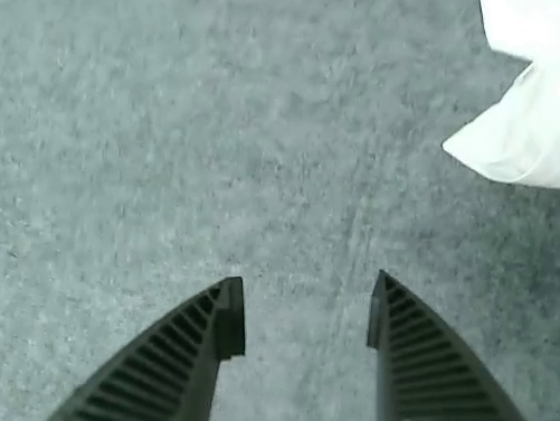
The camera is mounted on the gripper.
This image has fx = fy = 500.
Which object lies further away from the lens, pixel column 434, row 302 or pixel column 114, row 158?
=> It's pixel column 114, row 158.
hey which is further back, pixel column 259, row 206 or pixel column 525, row 381
=> The farther one is pixel column 259, row 206.
Looking at this photo, what's the depth of the white shirt near column 559, row 104? A rough figure will do.
=> Close to 29 centimetres.
How far is the white shirt near column 559, row 104 to pixel column 255, row 157? A rough figure will do.
=> Somewhere around 18 centimetres.
What is the depth value of pixel column 255, row 157? A rough figure will do.
=> I'd estimate 32 centimetres.
Estimate the distance between the camera and pixel column 466, row 44. A rough figure will do.
=> It's 31 centimetres away.
How far into the scene is pixel column 186, row 153, counting from the camera? A rough figure will do.
=> About 33 centimetres from the camera.
